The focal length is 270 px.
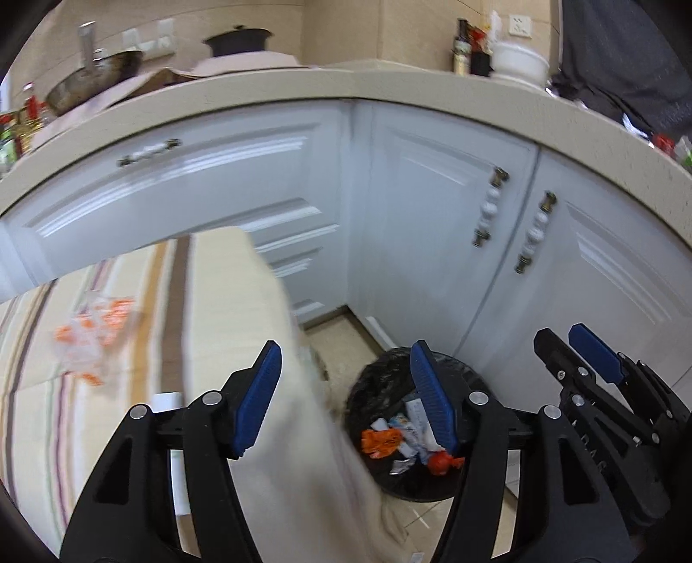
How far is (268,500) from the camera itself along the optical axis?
11.2 centimetres

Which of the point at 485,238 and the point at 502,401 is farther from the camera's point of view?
the point at 502,401

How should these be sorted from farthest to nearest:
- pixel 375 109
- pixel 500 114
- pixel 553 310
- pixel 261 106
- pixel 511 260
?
pixel 375 109 → pixel 261 106 → pixel 511 260 → pixel 553 310 → pixel 500 114

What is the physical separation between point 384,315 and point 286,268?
0.29 m

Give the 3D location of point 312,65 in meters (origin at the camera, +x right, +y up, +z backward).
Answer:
(-0.128, 0.782, -0.735)

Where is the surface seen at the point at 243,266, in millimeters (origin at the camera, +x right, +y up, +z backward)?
(-114, 15, -278)

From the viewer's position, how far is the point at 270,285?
0.27 meters

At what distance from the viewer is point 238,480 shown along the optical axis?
0.12 m

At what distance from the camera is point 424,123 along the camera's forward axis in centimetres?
37.1

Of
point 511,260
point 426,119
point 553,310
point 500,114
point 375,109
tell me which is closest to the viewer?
point 500,114

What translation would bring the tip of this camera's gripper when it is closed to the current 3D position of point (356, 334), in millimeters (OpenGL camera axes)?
(32, -155, -801)

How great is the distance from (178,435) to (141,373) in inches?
6.42

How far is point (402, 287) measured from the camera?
59.1cm

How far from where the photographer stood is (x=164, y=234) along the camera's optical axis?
43.4 cm

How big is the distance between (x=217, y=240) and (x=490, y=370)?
49.9 centimetres

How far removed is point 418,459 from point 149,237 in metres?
0.66

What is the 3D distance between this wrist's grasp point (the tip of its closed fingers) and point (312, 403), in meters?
0.08

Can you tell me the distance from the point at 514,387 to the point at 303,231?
567 millimetres

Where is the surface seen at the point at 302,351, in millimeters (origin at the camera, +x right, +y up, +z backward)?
(-39, -62, -227)

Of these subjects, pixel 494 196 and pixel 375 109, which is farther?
pixel 375 109

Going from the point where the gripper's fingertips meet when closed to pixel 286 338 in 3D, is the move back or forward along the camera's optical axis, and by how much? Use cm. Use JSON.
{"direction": "forward", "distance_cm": 8.7}

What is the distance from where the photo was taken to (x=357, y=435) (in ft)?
1.24

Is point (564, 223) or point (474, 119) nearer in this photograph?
point (564, 223)

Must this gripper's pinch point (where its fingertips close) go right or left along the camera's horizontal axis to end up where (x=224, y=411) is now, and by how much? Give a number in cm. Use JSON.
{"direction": "left", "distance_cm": 3.9}

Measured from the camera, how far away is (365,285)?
0.74 metres

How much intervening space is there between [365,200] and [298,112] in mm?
255

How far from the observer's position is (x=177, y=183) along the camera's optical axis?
396mm
